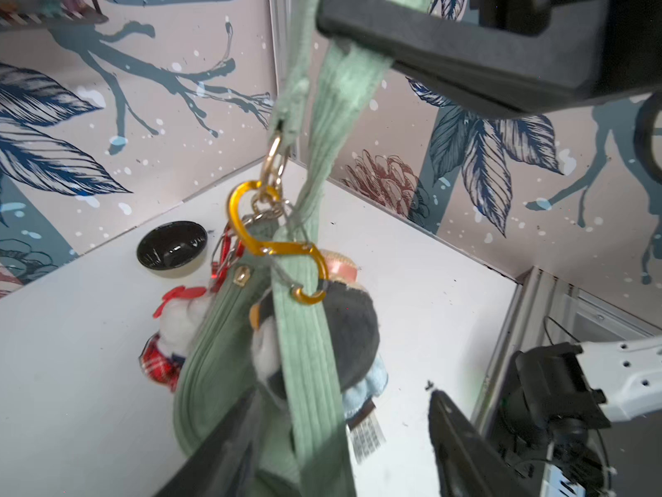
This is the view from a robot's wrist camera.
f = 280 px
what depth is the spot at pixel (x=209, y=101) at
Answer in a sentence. It's about 68.1 centimeters away.
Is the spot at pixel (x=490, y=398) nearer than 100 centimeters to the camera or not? Yes
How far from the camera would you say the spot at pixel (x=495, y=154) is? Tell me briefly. Roughly 52.5 centimeters from the viewpoint.
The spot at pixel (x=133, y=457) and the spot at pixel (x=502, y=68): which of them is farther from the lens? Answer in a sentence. I think the spot at pixel (x=133, y=457).
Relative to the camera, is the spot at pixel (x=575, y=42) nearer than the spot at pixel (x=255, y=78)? Yes
